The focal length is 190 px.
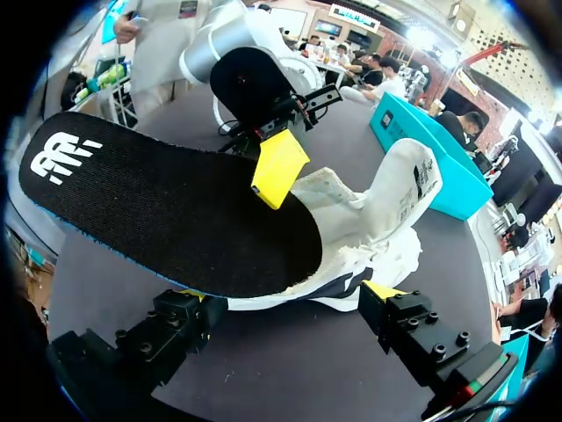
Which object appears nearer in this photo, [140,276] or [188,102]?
[140,276]

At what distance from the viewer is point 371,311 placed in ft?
0.290

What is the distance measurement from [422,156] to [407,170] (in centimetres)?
1.9

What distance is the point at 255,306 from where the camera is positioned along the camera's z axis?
16.3cm

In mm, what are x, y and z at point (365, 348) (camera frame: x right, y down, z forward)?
(88, 161, 170)

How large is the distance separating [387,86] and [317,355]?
89.80 inches

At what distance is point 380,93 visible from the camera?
154.4 cm

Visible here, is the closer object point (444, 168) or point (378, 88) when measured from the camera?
point (444, 168)

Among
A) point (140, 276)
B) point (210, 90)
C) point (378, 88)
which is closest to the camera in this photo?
point (140, 276)

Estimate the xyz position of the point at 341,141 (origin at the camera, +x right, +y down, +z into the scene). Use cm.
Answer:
(11.6, -18.3, 41.5)

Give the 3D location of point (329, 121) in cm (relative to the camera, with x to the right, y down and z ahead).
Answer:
(10.3, -26.9, 47.1)

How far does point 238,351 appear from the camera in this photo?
0.479 ft

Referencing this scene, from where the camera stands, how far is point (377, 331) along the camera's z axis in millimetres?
78

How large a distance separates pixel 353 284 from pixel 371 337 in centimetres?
10.0

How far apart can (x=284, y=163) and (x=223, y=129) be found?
31.4 centimetres

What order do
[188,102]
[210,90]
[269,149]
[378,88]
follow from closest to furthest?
1. [269,149]
2. [188,102]
3. [210,90]
4. [378,88]

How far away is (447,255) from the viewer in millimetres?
289

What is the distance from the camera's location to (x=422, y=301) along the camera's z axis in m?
0.065

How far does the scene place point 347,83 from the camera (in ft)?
6.555

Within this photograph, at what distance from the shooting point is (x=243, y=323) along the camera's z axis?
0.541 feet

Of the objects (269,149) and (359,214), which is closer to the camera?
(269,149)

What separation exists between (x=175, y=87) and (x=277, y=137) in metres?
0.887

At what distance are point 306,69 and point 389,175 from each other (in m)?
0.188
